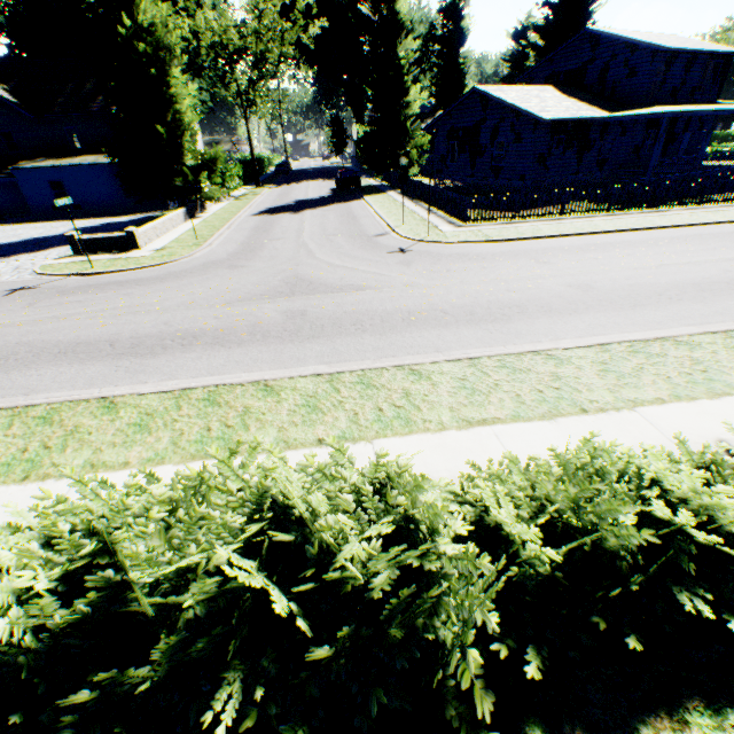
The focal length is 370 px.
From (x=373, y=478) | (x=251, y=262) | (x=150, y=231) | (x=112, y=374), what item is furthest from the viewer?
(x=150, y=231)

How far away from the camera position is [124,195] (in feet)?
93.5

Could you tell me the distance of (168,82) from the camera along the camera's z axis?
70.2 ft

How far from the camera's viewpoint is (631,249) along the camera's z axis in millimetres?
13203

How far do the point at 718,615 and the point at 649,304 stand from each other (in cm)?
791

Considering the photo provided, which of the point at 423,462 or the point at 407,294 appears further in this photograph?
the point at 407,294

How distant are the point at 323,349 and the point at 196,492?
5.01 m

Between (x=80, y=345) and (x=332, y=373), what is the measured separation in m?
6.40

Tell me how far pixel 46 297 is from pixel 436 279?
12546mm

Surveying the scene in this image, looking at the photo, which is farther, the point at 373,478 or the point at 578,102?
the point at 578,102

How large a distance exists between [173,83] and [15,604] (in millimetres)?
27740

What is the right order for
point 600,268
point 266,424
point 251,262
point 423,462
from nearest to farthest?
point 423,462 → point 266,424 → point 600,268 → point 251,262

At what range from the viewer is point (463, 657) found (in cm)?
295

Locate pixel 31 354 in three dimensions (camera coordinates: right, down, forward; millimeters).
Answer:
(-7670, -275, 8391)

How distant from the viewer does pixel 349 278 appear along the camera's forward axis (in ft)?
39.3

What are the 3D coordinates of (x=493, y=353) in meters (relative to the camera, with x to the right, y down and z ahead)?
(2.48, -0.26, 7.19)

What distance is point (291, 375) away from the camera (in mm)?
6875

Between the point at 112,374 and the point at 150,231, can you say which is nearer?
the point at 112,374

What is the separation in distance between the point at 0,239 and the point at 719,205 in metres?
39.7

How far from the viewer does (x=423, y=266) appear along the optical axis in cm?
1263

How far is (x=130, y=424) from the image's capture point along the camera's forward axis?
19.2ft

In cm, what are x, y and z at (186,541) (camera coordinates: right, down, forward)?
(-139, 134, 282)

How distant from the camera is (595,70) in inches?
1089
